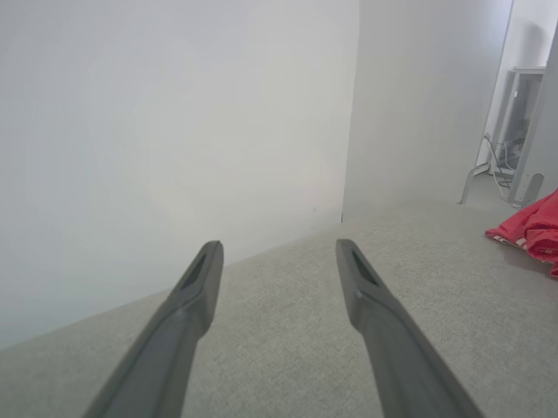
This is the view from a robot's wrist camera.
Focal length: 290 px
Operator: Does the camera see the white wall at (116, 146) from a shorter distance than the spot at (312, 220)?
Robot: Yes.
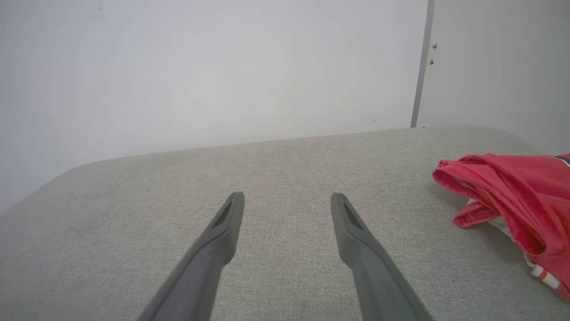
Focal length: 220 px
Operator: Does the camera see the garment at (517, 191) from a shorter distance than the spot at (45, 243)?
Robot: Yes.
